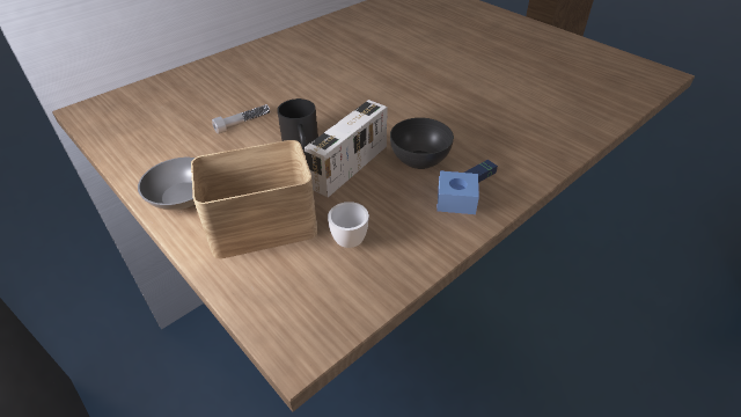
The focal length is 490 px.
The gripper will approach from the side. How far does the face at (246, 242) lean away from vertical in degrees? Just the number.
0
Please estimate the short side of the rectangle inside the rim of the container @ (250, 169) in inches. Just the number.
4
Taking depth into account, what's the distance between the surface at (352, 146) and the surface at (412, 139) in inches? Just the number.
6
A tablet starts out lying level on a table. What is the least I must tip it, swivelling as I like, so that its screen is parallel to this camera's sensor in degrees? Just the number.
47
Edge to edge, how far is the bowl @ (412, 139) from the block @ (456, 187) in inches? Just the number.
1
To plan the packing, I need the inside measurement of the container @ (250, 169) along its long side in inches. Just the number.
6
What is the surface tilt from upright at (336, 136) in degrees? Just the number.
89
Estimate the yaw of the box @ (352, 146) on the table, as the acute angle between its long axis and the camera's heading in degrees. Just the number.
36
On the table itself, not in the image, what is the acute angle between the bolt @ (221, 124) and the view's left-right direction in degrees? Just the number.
34
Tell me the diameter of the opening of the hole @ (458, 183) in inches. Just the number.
1
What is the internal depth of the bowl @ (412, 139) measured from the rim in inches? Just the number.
2
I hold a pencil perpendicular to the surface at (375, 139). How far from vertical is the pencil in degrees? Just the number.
90
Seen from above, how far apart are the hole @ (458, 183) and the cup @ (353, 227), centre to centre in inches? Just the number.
8
